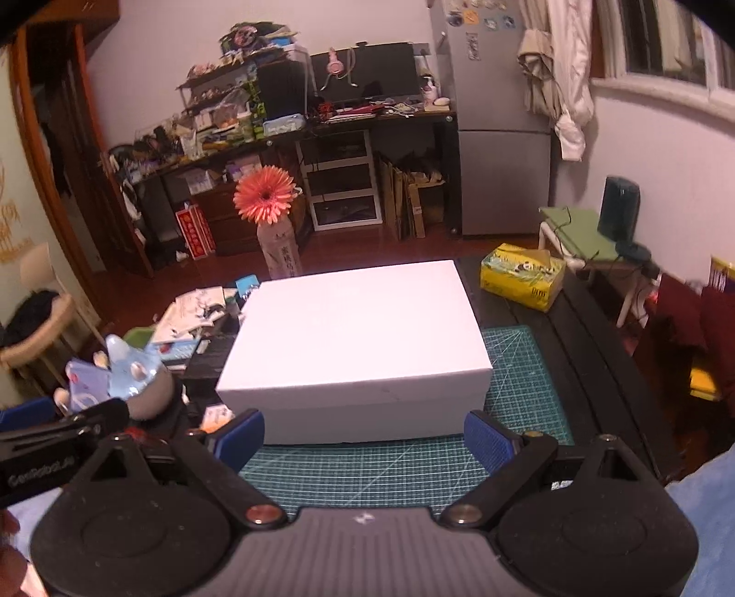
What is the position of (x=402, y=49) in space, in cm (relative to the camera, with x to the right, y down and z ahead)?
(21.7, -165.1, 146.8)

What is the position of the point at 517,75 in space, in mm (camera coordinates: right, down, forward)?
(709, -1203, 1132)

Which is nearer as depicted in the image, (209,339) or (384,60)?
(209,339)

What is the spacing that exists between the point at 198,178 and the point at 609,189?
213.4 cm

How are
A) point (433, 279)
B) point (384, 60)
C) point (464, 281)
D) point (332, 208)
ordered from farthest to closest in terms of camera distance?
point (332, 208) > point (384, 60) > point (464, 281) > point (433, 279)

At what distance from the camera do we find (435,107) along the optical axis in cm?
143.7

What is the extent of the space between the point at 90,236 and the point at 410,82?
2915 millimetres

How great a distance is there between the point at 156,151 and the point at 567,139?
2386 millimetres

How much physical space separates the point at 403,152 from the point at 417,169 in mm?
196

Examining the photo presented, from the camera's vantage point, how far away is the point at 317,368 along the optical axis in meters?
0.345

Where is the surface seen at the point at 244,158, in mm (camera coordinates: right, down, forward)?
(-720, -1048, 1759)

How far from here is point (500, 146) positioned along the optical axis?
1.400 meters

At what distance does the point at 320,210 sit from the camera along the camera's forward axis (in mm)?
2083

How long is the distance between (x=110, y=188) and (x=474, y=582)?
257.5cm

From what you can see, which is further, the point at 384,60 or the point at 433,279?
the point at 384,60

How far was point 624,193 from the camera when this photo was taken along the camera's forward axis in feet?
2.736

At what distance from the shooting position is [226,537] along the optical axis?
0.045 m

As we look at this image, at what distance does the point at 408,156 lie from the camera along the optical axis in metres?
1.942

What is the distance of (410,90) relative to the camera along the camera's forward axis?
1625mm

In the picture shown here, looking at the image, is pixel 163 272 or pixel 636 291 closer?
pixel 636 291

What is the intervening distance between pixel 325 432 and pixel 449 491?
15.5cm

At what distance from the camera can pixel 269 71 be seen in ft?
4.357

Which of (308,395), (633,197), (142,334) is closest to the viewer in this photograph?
(308,395)
